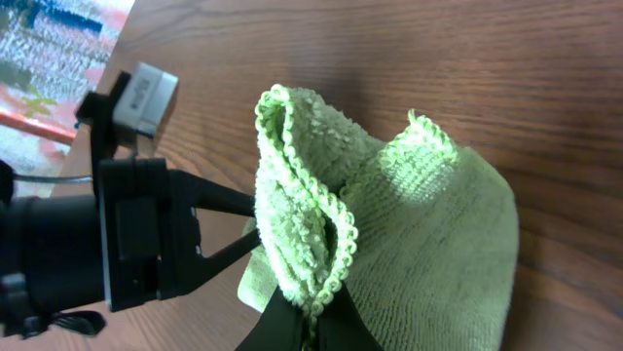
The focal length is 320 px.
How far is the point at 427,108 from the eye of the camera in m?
0.217

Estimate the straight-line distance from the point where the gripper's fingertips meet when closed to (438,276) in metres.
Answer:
0.060

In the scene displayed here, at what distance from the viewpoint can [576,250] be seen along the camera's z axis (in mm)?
151

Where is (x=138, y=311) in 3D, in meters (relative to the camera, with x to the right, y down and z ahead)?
(-0.190, 0.154, 0.351)

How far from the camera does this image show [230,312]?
270 mm

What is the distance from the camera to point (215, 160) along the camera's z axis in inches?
13.63

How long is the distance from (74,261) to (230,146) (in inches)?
8.40

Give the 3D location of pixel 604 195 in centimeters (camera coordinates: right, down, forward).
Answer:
(14.2, 1.0, 15.1)

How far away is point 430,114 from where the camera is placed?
214 millimetres

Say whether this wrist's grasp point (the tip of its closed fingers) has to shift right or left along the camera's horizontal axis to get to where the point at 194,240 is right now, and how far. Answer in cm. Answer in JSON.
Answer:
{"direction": "left", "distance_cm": 5.9}

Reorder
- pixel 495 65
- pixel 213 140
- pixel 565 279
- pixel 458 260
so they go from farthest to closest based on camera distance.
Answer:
pixel 213 140
pixel 495 65
pixel 565 279
pixel 458 260

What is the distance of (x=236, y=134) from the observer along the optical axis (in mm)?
338

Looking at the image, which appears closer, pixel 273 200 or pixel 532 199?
pixel 273 200

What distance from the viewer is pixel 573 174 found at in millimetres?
160

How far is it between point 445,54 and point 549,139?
3.56 inches

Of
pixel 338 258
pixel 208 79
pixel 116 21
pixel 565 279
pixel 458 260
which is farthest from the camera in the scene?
pixel 116 21

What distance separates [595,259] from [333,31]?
255 mm

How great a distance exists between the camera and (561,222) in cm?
15.7

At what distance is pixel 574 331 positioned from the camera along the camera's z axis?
5.65 inches

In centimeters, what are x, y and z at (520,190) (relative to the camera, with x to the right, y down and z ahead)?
(11.6, 0.9, 17.1)

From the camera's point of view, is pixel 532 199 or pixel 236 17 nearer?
pixel 532 199

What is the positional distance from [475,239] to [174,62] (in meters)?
0.490

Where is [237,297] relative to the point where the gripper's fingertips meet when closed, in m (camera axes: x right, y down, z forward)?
(-0.061, 0.071, 0.176)

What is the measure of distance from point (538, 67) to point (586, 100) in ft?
0.105

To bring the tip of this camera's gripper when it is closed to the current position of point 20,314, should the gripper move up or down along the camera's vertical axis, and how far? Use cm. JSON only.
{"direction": "down", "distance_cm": 2.4}

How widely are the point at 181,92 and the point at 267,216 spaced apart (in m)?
0.415

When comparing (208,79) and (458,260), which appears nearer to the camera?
(458,260)
